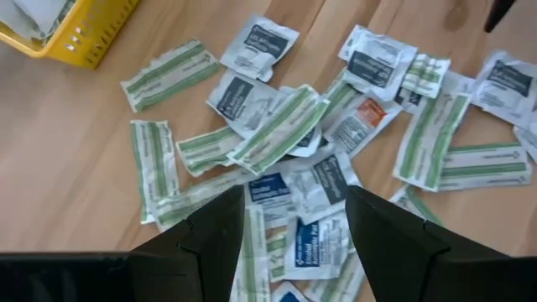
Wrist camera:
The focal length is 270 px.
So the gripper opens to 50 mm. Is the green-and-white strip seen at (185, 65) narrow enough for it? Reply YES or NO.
YES.
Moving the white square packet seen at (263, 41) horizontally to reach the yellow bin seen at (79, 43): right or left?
left
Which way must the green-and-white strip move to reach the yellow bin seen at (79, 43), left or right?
left
